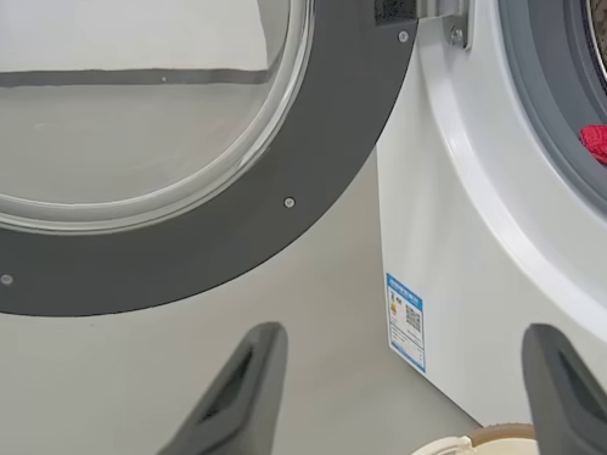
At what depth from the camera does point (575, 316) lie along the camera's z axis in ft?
1.398

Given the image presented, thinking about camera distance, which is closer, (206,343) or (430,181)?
(430,181)

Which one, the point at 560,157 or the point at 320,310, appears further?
the point at 320,310

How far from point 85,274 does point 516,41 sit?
0.344 meters

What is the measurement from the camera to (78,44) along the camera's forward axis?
0.390m

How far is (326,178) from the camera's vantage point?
18.78 inches

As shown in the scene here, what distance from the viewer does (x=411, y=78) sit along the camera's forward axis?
52.1 centimetres

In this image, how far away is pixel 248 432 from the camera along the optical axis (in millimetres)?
85

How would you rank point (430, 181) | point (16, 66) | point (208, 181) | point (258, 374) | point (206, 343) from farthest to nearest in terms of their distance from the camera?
1. point (206, 343)
2. point (430, 181)
3. point (208, 181)
4. point (16, 66)
5. point (258, 374)

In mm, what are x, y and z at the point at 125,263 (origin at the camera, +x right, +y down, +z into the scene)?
(-125, 27, 441)

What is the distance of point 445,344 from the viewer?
605 millimetres

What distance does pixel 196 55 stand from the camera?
16.34 inches

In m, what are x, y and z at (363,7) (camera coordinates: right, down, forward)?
(0.042, -0.153, 0.434)

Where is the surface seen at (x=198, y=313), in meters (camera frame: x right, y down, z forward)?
(-0.151, 0.125, 0.876)

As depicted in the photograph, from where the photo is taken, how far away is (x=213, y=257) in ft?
1.537

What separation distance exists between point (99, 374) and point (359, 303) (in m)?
0.361

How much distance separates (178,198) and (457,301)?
0.277 m

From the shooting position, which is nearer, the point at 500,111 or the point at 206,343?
the point at 500,111

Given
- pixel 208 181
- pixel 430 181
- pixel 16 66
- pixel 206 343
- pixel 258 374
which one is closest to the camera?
pixel 258 374

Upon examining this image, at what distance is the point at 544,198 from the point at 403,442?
1.080 ft

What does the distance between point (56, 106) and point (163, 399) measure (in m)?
0.443

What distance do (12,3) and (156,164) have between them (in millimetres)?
122

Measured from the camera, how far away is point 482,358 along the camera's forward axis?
55.2 cm
